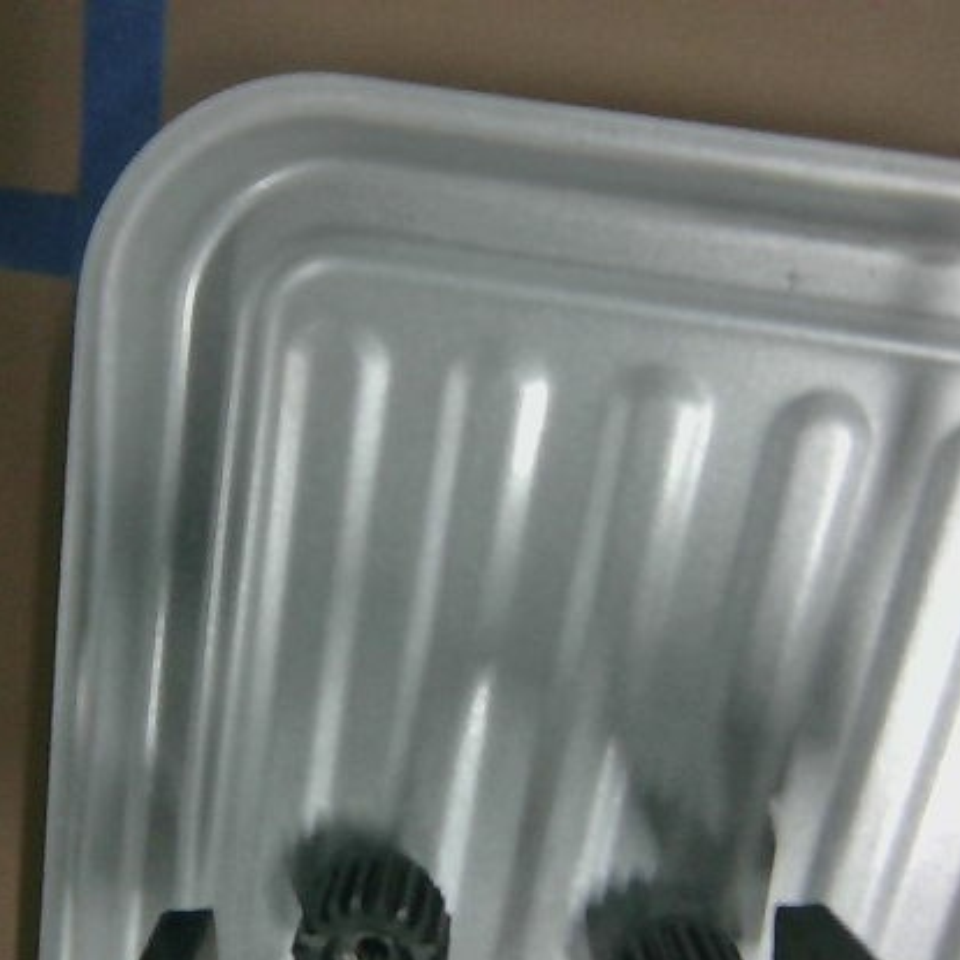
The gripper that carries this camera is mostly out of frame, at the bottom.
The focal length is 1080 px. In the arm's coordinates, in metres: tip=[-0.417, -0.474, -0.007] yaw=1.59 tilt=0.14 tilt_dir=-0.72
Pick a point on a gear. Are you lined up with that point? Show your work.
Gear: pixel (369, 951)
Spot straight below the gripper: (487, 944)
Error right in the image ≈ -0.016 m
Error up in the image ≈ 0.005 m
Image right, in the arm's axes = (cos(yaw), sin(yaw)) = (cos(1.59), sin(1.59)) = (-0.019, 1.000)
Image up, in the arm's axes = (-sin(yaw), cos(yaw)) = (-1.000, -0.019)
Move = error right × image right + error up × image up = -0.016 × (-0.019, 1.000) + 0.005 × (-1.000, -0.019) = (-0.005, -0.016) m
Goal = tip + move = (-0.417, -0.474) + (-0.005, -0.016) = (-0.422, -0.490) m
Distance to move = √((-0.005)² + (-0.016)²) = 0.017 m
Lined up (within 0.02 m)? 0.017 < 0.02, so yes
